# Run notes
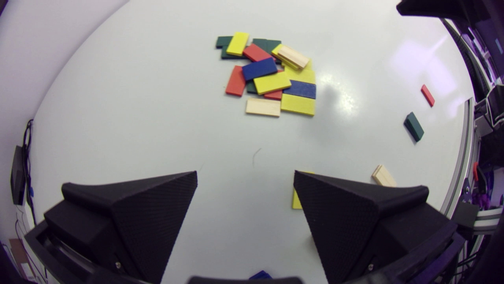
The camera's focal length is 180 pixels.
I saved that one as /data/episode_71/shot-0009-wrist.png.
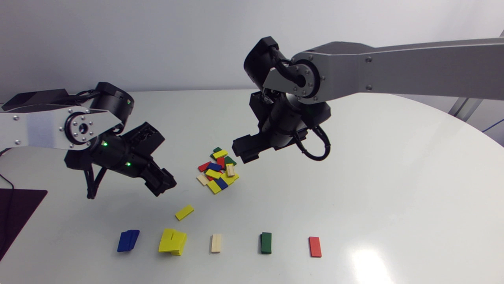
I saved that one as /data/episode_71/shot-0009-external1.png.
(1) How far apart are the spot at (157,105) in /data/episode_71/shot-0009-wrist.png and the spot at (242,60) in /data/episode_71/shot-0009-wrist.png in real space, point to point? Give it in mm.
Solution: around 133 millimetres
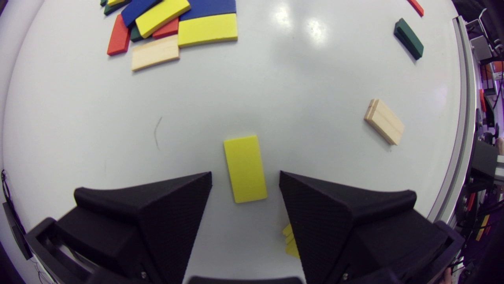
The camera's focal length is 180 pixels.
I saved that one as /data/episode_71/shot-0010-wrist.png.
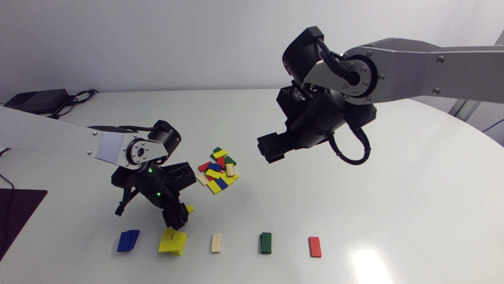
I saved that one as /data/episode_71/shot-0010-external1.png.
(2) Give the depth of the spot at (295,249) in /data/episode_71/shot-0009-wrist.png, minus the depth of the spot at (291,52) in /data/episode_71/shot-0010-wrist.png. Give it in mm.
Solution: 51 millimetres
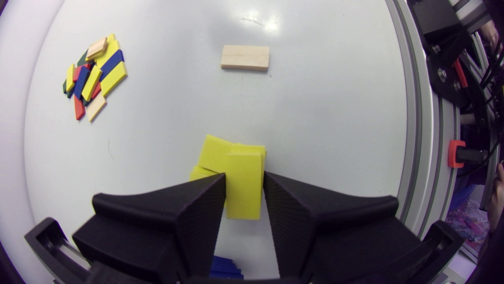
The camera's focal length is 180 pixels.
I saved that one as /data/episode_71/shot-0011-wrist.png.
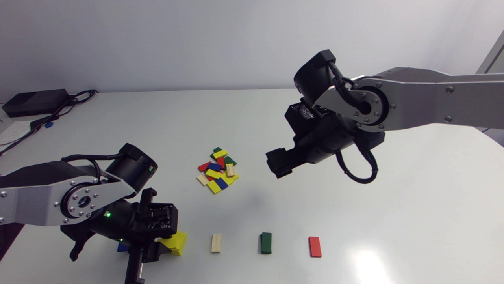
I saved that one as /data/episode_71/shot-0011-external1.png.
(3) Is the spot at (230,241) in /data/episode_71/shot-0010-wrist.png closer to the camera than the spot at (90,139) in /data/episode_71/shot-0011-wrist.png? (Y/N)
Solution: Y
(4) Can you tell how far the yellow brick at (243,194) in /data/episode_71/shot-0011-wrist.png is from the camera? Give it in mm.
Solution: around 116 millimetres
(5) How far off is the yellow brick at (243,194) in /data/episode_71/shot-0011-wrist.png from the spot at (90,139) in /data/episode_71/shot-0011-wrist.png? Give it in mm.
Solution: around 200 millimetres
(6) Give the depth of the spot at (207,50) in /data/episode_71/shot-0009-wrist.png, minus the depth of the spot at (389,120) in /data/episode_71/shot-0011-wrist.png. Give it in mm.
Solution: 115 millimetres
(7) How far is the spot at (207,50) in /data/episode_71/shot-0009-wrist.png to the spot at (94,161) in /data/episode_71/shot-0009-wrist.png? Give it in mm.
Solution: around 259 millimetres
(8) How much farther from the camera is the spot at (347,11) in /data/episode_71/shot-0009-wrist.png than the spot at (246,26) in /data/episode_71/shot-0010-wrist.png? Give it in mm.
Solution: 145 millimetres
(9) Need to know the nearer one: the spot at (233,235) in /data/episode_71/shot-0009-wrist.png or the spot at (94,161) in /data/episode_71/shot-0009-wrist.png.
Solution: the spot at (233,235) in /data/episode_71/shot-0009-wrist.png
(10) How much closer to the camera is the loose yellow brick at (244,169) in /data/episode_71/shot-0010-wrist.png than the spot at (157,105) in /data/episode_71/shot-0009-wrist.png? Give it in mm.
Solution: 116 millimetres
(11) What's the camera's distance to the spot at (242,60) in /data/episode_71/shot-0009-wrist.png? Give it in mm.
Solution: around 234 millimetres
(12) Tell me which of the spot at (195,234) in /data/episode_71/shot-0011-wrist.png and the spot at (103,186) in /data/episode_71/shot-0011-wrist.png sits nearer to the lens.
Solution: the spot at (195,234) in /data/episode_71/shot-0011-wrist.png
